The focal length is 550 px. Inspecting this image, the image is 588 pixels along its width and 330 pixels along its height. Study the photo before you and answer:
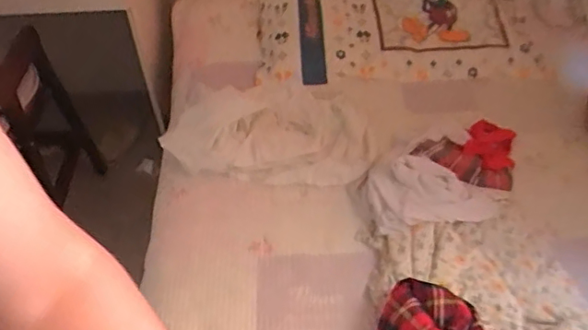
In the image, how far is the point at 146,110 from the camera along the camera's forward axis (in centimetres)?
171.6

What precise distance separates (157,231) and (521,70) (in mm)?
985

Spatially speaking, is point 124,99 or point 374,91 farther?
point 124,99

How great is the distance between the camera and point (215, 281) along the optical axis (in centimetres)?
104.1

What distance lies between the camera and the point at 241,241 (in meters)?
1.09

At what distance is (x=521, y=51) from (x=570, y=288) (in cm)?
66.9

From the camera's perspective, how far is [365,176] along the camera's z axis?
3.836 ft

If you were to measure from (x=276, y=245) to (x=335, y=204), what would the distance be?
159 millimetres

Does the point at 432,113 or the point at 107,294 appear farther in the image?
the point at 432,113

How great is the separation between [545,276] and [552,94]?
49.7 centimetres

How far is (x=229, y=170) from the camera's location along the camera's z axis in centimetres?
118.4

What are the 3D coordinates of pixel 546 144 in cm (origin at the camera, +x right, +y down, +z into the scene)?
(61.0, -5.0, 133.0)

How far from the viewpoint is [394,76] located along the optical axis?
1.45 meters

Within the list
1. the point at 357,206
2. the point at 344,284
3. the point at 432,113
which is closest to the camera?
the point at 344,284

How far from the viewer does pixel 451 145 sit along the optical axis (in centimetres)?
122.8

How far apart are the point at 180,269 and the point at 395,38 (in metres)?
0.86

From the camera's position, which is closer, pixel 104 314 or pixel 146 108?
pixel 104 314

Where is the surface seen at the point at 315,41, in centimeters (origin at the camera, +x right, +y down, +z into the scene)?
(5.8, -33.1, 148.1)

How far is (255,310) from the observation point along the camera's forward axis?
0.99 m

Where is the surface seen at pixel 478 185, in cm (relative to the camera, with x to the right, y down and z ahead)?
(38.2, 4.3, 113.7)

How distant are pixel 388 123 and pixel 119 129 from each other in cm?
91.0

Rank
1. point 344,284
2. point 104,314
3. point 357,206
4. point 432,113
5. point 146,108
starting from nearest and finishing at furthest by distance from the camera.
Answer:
1. point 104,314
2. point 344,284
3. point 357,206
4. point 432,113
5. point 146,108

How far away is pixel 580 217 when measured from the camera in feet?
4.37
